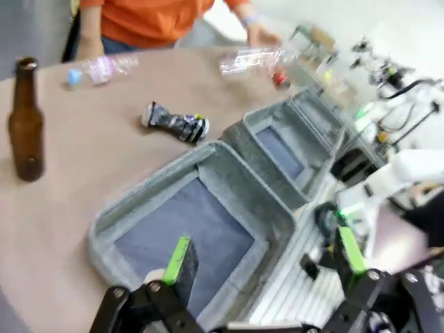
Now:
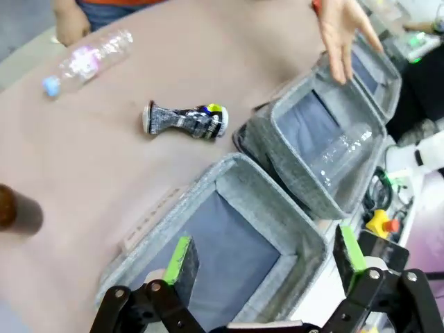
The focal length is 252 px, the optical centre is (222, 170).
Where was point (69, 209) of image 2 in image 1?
[70, 169]
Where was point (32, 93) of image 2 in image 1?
[52, 82]
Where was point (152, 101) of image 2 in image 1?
[154, 102]
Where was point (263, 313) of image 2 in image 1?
[243, 290]
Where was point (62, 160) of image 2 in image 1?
[70, 133]
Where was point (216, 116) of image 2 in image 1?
[200, 121]
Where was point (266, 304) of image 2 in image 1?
[245, 282]
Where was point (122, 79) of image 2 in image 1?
[126, 91]
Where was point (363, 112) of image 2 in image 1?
[311, 142]
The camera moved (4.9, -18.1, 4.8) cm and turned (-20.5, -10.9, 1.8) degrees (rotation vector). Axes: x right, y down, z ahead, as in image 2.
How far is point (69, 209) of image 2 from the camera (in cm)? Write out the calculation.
Match in image 1: (70, 169)
Lens distortion: too large to triangulate
Estimated depth: about 31.8 cm
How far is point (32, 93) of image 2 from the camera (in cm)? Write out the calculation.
Match in image 1: (52, 82)
Lens distortion: too large to triangulate
Estimated depth: about 33.3 cm
